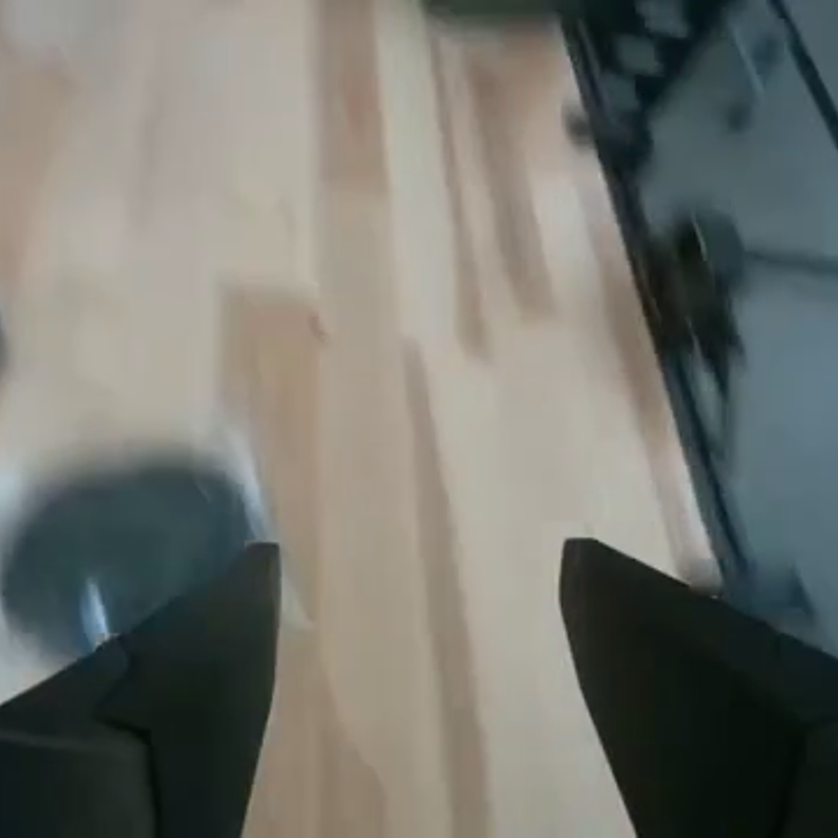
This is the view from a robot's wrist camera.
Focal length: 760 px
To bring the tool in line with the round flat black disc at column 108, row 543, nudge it left.
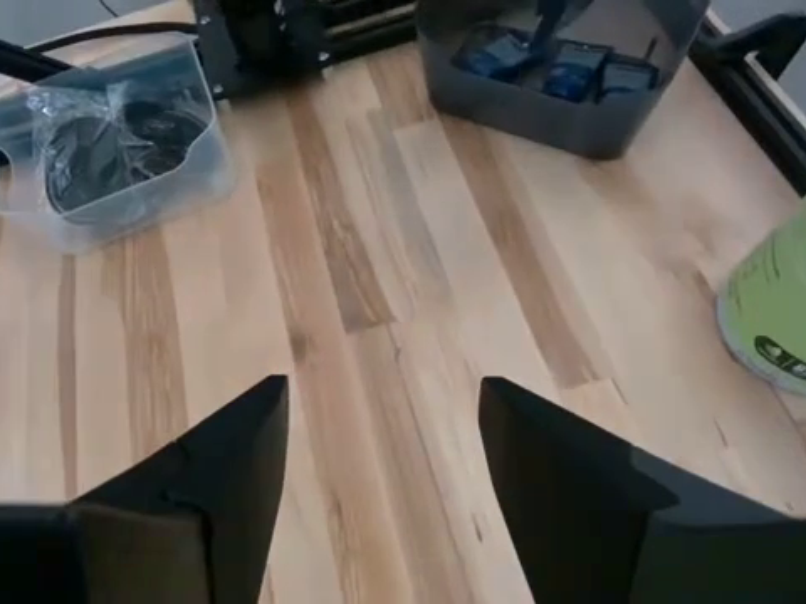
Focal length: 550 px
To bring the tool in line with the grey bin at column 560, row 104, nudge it right.
